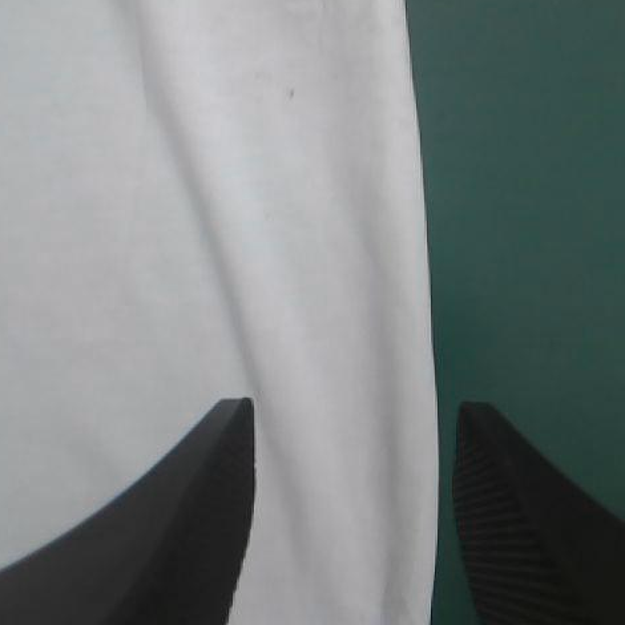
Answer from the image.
| the T-shirt @ (124, 188) side-to-side offset relative to the gripper (metres; use signs: + is right) | -0.098 |
| the teal-green cover @ (588, 188) left/right of gripper | right |
| TCP to the teal-green cover @ (588, 188) along tool axis (metres) | 0.168 |
| forward end effector travel left to the T-shirt @ (124, 188) (metres) | 0.175 |
